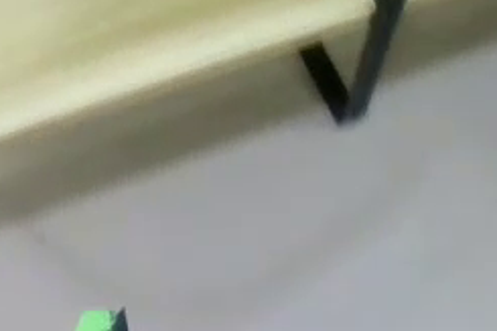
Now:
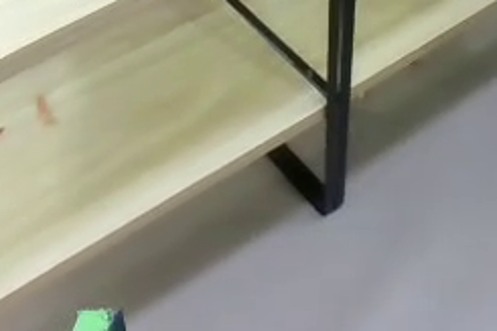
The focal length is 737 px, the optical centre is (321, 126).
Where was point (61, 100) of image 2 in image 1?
out of view
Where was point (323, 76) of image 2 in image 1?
out of view
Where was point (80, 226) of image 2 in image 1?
[66, 84]
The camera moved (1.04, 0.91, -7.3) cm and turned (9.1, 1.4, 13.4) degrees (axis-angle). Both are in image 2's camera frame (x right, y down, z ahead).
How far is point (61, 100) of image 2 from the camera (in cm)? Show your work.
In image 1: out of view, so can't triangulate
Estimated depth ≈ 55.4 cm
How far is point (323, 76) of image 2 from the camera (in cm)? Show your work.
In image 1: out of view, so can't triangulate
Estimated depth ≈ 56.9 cm
